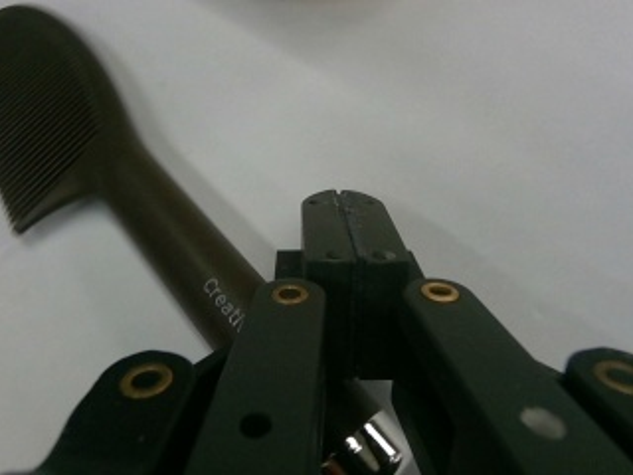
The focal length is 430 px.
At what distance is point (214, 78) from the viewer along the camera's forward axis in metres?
0.15

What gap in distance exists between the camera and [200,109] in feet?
0.46

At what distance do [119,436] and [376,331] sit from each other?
0.154ft

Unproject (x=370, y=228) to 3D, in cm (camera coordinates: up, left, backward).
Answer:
(0.2, -1.1, -9.0)

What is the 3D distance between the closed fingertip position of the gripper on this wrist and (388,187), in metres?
0.03

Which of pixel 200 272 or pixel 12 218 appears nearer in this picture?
pixel 200 272

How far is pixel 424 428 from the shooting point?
7.1 centimetres

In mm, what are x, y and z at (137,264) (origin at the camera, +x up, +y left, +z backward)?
(-7, 50, -119)

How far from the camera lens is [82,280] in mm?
119

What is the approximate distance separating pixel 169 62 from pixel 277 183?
69 millimetres

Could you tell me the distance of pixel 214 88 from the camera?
0.14m

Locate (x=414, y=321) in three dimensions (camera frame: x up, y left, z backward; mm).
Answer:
(-13, -16, -69)

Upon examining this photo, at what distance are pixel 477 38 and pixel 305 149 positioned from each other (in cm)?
6.9

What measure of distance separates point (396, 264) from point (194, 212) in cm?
6.4

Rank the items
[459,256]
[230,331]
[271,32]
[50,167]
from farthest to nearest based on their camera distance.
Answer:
[271,32]
[50,167]
[459,256]
[230,331]

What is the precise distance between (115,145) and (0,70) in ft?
0.23

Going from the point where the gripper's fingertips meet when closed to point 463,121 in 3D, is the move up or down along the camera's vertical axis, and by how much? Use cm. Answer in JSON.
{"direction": "up", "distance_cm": 4.0}

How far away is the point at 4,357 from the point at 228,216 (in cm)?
7.0

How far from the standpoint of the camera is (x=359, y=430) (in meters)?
0.08

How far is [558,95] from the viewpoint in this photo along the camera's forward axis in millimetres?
127

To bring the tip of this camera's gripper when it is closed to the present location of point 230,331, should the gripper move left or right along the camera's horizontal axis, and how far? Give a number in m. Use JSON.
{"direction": "left", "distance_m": 0.024}

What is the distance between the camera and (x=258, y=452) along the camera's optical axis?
0.148ft

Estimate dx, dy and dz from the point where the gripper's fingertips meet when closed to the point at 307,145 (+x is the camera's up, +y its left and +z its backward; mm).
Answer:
(34, 9, -17)

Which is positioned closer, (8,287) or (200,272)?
(200,272)

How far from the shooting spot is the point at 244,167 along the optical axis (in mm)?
129

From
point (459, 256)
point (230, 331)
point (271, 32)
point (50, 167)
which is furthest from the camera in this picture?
point (271, 32)
